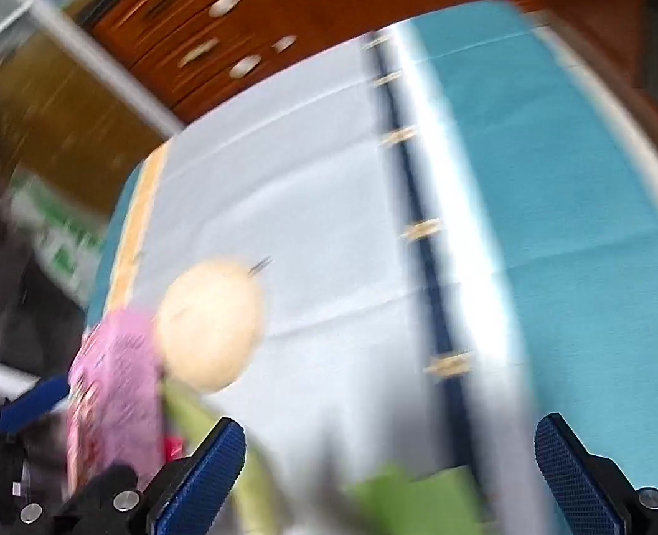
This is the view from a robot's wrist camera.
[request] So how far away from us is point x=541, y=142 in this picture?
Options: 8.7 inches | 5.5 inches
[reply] 8.7 inches
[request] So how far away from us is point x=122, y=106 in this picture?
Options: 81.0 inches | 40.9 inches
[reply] 40.9 inches
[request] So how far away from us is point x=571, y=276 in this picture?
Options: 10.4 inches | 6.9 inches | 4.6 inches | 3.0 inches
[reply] 6.9 inches
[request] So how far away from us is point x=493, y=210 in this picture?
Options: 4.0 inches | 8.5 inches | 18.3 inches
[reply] 8.5 inches
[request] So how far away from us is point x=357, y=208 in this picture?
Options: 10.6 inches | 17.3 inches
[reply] 10.6 inches
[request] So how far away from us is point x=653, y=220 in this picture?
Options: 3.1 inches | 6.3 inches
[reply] 6.3 inches
